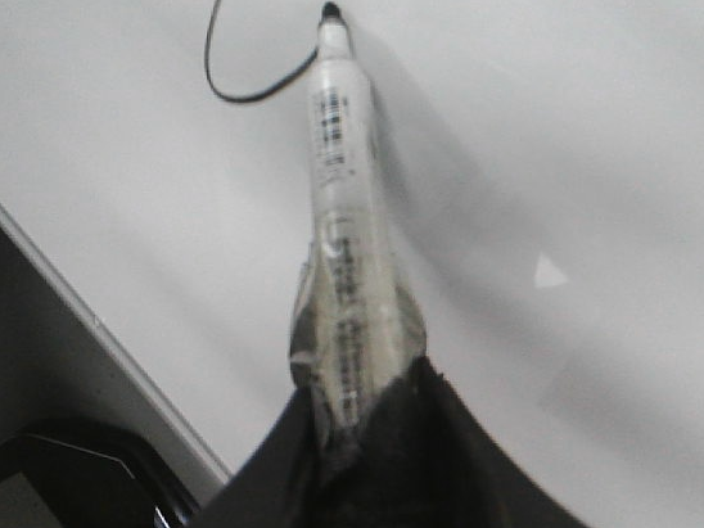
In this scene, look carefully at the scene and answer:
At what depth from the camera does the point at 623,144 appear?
0.479ft

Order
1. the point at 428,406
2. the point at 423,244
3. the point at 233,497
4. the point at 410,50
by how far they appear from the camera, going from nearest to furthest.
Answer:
the point at 233,497, the point at 428,406, the point at 410,50, the point at 423,244

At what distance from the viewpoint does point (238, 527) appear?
71mm

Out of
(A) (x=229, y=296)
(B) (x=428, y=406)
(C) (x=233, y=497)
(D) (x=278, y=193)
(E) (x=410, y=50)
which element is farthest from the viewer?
(A) (x=229, y=296)

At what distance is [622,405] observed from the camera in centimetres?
16.7

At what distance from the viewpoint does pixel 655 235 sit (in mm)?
148

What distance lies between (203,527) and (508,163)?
0.401 ft

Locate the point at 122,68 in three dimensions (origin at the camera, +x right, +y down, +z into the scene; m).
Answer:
(-0.085, -0.073, 0.238)

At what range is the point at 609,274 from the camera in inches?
6.23

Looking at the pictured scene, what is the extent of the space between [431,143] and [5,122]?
237 mm

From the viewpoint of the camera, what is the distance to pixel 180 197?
0.827 ft

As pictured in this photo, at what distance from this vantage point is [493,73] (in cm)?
15.8

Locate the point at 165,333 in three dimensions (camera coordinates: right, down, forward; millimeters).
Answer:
(-90, 33, 308)

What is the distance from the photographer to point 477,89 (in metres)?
0.162

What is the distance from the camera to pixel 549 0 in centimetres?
14.4

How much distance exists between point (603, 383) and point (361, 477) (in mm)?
106

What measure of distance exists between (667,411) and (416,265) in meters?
0.078

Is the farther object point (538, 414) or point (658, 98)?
point (538, 414)

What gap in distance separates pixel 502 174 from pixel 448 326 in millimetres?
51

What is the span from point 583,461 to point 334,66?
0.127 meters

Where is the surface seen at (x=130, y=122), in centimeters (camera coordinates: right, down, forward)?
(-8.7, -5.5, 25.0)

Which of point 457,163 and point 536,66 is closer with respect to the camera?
point 536,66

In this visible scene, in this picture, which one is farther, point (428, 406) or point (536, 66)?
point (536, 66)
